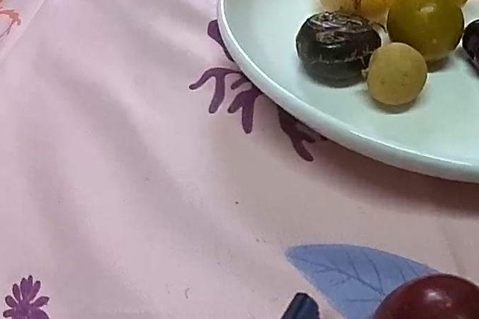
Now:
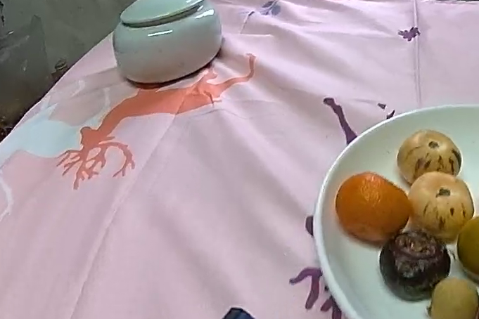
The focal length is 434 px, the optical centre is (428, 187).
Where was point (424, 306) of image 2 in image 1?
[356, 88]
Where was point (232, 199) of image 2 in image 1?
[125, 24]
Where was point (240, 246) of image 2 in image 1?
[132, 64]
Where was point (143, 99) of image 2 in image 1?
out of view
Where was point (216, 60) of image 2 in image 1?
out of view
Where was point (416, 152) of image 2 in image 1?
out of view
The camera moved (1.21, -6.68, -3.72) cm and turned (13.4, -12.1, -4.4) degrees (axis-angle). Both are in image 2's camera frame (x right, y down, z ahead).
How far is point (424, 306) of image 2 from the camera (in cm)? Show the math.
In image 1: (356, 88)
Lens distortion: small
With the camera's turn undone = (356, 88) rotated by (-13.4, 12.1, 4.4) degrees = (453, 190)
Parallax in y = 190 - 306 = -116 px
Pixels from centre = 190 - 187 = 3 px
Depth = (focal length * move down - pixels from centre * move ahead) / parallax = (434 * (-6.68) - 3 * (-3.72)) / (-116) = (-2899.12 - (-11.16)) / (-116) = -2887.96 / (-116) = 24.9 cm
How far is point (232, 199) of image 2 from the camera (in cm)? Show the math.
In image 1: (125, 24)
Lens distortion: too large to triangulate
Depth by eye ≈ 29.3 cm
